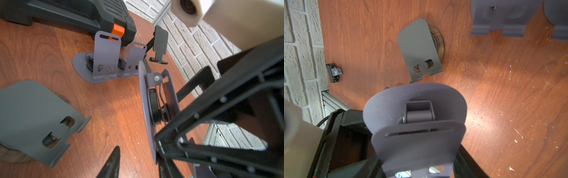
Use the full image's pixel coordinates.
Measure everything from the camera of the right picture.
<question>I need to know which of the spot at pixel column 335, row 102 and the spot at pixel column 409, row 47 is farther from the camera.</question>
<answer>spot at pixel column 335, row 102</answer>
<question>I need to know which of the soft glare at column 472, row 114 and the spot at pixel column 473, row 6 is farther from the camera.</question>
<answer>soft glare at column 472, row 114</answer>
<question>I need to know which of the spot at pixel column 453, row 70 and the spot at pixel column 366, row 164 is farther from the camera.</question>
<answer>spot at pixel column 453, row 70</answer>
<question>Give me the range from the camera to the spot at pixel column 401, row 38. (Unit: metres) Digits only.</question>
<answer>0.197</answer>
<question>Give me the range from the camera to the spot at pixel column 401, row 11. (Unit: metres) Digits only.</question>
<answer>0.217</answer>
